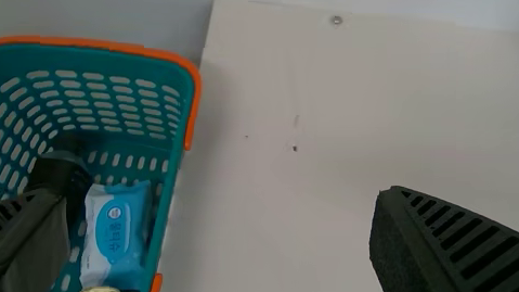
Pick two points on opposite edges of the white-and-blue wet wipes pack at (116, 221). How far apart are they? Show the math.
Real size ≈ 13.6 cm
Endpoints: (113, 286), (119, 184)
Size in pixels = √((119 − 113)² + (286 − 184)²) = 102 px
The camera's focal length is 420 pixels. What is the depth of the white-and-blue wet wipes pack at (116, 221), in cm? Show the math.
Depth = focal length × real size / size in pixels = 420 × 13.6 / 102 = 56.0 cm
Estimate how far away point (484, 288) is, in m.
0.08
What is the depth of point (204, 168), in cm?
47.7
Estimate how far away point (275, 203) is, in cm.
46.2
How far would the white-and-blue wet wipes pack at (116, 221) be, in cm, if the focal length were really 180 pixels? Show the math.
Depth = focal length × real size / size in pixels = 180 × 13.6 / 102 = 24.0 cm
